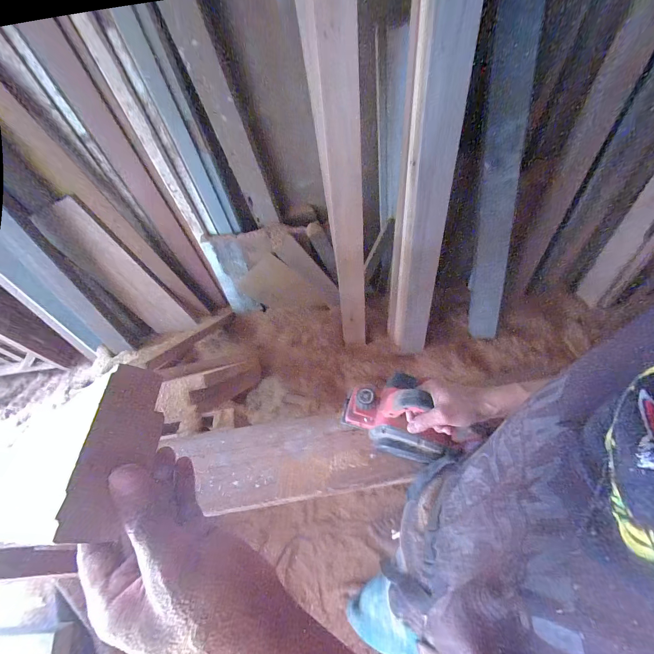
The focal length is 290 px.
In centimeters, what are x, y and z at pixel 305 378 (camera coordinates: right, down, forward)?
(-9.7, 23.2, 131.5)

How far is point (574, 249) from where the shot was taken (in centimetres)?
116.8

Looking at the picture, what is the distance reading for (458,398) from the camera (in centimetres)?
45.7

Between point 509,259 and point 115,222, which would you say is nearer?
point 115,222

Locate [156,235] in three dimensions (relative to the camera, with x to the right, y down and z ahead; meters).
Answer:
(-0.664, -0.355, 1.142)

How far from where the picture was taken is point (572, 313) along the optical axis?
131.1 centimetres

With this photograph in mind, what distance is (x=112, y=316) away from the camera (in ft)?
4.065

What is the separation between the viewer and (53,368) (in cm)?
142.7

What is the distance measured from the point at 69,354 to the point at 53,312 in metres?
0.382

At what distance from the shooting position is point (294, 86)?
2.273ft

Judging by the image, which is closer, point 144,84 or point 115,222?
point 144,84

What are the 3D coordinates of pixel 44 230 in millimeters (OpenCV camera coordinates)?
(-971, -333, 1009)

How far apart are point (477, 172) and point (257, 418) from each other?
119.8cm

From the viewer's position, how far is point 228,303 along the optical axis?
1450mm

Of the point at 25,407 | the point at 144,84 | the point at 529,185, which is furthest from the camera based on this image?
the point at 25,407

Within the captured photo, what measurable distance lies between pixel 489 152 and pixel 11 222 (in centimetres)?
140.4

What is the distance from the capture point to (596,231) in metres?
1.125

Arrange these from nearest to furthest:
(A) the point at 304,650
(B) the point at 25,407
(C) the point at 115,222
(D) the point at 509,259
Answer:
(A) the point at 304,650
(C) the point at 115,222
(D) the point at 509,259
(B) the point at 25,407

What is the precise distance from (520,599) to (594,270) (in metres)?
1.490

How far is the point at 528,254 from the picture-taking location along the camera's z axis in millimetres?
1159

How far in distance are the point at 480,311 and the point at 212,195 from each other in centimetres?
121.1

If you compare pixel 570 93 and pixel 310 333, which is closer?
pixel 570 93

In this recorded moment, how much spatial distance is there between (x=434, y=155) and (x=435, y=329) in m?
0.771
